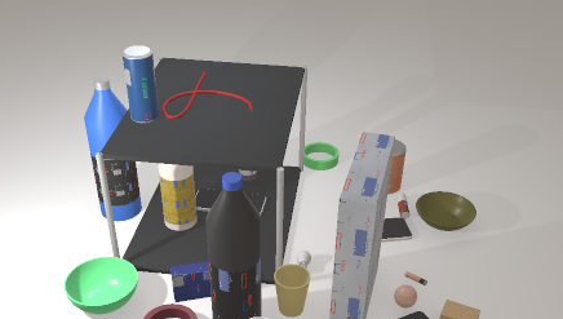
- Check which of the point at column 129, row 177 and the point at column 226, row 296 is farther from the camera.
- the point at column 129, row 177
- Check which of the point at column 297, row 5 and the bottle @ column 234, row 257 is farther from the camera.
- the point at column 297, row 5
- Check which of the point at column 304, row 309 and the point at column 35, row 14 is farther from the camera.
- the point at column 35, row 14
